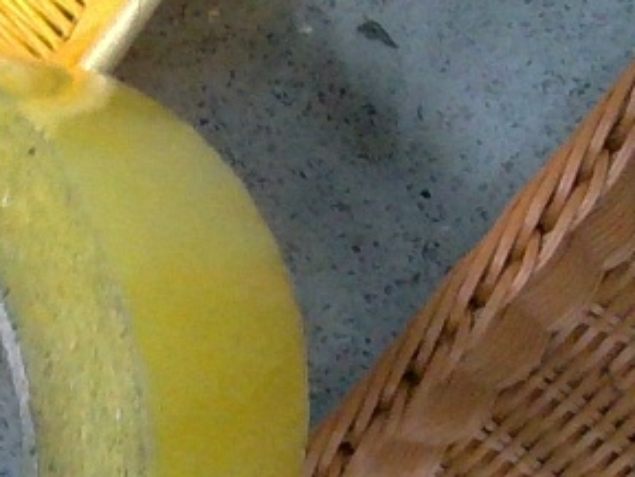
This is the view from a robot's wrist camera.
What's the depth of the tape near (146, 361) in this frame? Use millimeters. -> 93 millimetres
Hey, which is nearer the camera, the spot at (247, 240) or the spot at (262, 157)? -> the spot at (247, 240)
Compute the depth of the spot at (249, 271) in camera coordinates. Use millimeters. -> 120 millimetres
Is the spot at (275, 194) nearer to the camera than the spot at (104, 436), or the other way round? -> the spot at (104, 436)
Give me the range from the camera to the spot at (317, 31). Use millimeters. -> 274 millimetres
